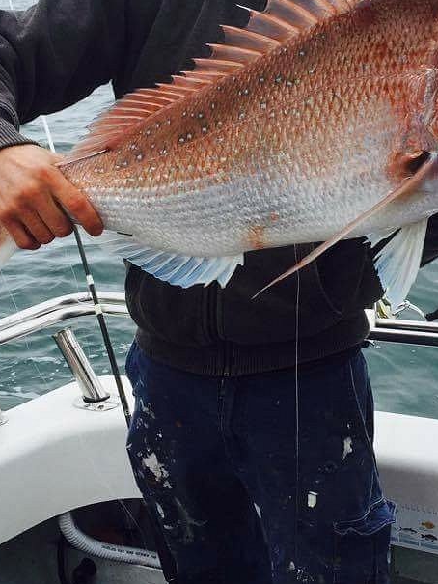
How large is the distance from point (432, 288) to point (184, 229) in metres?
5.56

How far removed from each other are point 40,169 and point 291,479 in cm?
105

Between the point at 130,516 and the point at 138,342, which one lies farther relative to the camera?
the point at 130,516

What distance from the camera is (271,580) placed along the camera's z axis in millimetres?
2686

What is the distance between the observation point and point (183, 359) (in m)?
2.43

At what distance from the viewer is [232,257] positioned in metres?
1.99

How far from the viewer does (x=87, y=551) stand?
11.6ft

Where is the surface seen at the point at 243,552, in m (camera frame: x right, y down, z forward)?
(0.08, 0.79, 2.71)

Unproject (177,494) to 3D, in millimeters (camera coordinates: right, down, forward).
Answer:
(-118, 583, 2584)

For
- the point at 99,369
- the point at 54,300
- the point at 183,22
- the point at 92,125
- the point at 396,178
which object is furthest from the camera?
the point at 99,369

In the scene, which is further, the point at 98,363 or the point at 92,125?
the point at 98,363

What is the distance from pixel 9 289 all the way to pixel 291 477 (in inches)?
229

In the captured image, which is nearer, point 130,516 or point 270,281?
point 270,281

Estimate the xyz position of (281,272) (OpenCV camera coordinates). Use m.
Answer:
(0.16, -0.05, 2.25)

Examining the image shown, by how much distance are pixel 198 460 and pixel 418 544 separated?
0.97m

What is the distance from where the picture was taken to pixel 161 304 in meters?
2.41

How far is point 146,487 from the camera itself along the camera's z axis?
2.64m

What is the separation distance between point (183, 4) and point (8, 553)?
7.35ft

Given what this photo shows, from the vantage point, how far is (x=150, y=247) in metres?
2.07

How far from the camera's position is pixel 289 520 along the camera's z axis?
2.37 meters

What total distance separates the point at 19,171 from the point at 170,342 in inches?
27.9

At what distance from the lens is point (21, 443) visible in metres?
3.26

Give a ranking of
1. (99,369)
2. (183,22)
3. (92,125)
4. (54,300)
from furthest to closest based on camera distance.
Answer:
(99,369) → (54,300) → (183,22) → (92,125)
